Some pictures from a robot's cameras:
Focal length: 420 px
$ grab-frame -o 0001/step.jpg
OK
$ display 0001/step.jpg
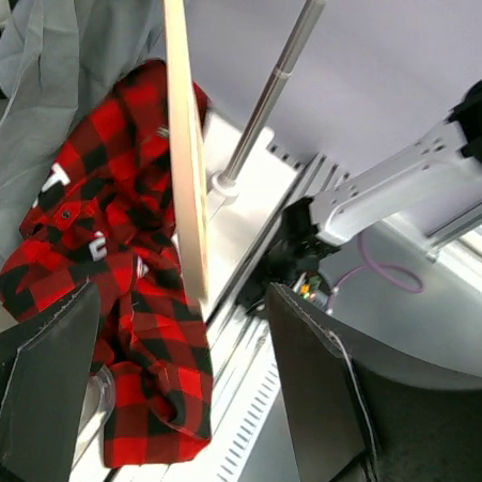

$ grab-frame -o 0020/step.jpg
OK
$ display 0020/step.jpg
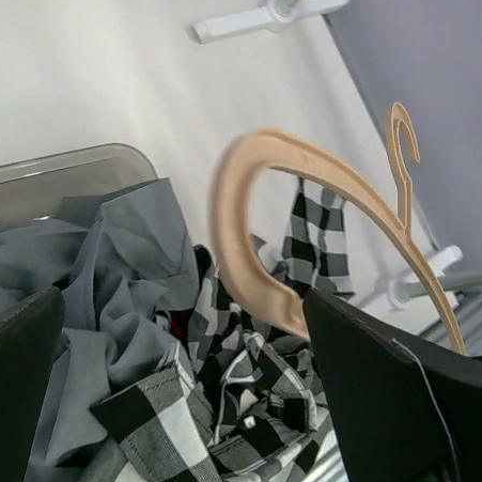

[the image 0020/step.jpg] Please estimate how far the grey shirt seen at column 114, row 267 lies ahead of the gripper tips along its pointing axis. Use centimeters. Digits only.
14.7

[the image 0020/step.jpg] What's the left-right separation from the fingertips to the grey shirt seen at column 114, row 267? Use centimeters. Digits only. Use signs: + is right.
-6.9

